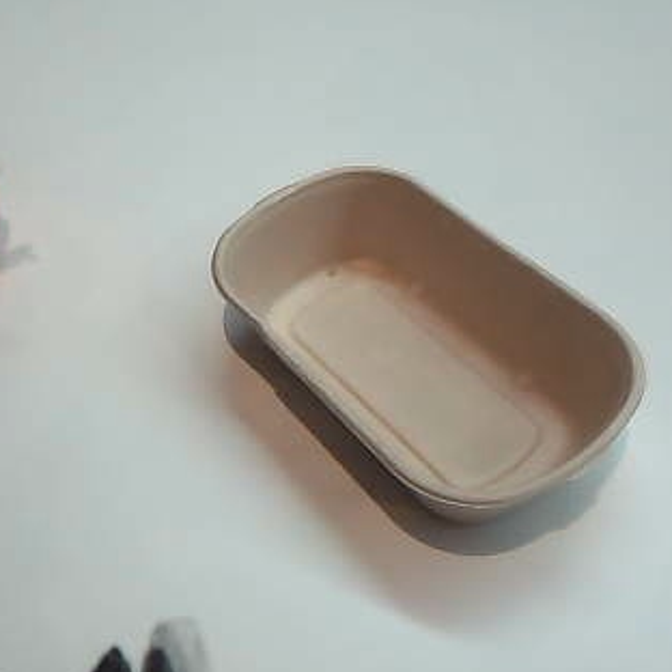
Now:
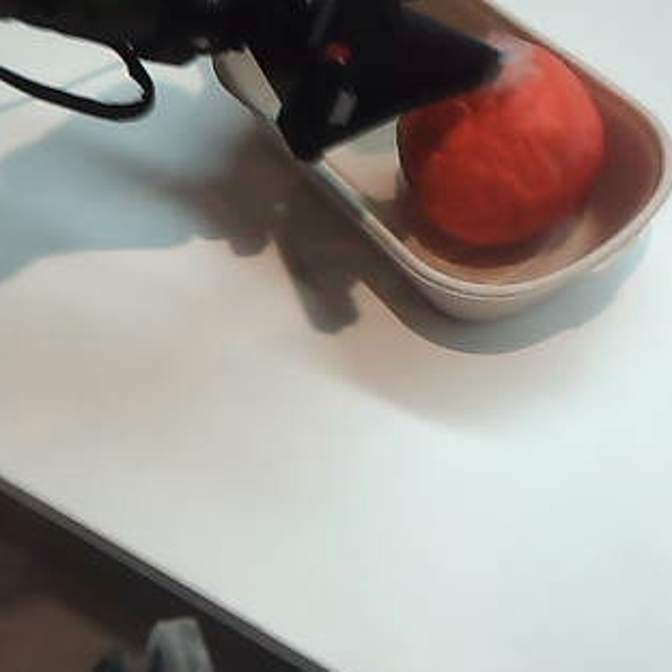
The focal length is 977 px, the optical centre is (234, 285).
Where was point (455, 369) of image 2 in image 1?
[444, 569]
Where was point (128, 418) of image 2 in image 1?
[124, 620]
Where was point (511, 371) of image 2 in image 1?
[498, 572]
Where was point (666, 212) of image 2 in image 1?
[640, 412]
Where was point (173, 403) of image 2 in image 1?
[168, 604]
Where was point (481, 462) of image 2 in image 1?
[472, 667]
